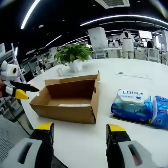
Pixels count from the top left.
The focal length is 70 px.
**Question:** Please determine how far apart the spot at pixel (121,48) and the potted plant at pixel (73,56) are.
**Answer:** 297.5 cm.

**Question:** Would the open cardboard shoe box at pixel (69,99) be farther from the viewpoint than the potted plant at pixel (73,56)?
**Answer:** No.

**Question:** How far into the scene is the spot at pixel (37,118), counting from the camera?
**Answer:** 28.7 cm.

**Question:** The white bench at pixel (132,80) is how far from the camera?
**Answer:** 38.6 cm.

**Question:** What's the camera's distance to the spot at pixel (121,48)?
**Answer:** 266.8 cm.

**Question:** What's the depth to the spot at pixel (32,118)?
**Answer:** 29.3 cm.

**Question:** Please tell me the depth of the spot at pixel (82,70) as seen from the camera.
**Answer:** 79.1 cm.

